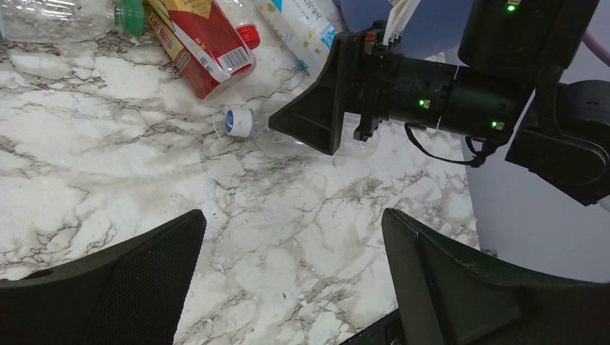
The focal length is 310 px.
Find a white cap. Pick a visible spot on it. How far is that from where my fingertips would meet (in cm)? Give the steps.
Where the fingertips would meet: at (292, 215), depth ≈ 14.9 cm
White cap: at (238, 118), depth ≈ 34.8 cm
Ahead = object depth − fingertip depth = 34.8 − 14.9 = 19.9 cm
Right of the fingertips ≈ -7.0 cm
Down from the fingertips ≈ -8.4 cm
Total distance = √(ahead² + right² + down²) = √(19.9² + (-7.0)² + (-8.4)²) = 22.7 cm
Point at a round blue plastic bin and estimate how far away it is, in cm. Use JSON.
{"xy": [433, 31], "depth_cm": 42.8}
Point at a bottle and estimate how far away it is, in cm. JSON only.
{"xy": [41, 21], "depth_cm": 27.3}
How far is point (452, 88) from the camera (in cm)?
24.9
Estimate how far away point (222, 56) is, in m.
0.300
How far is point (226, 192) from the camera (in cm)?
35.7
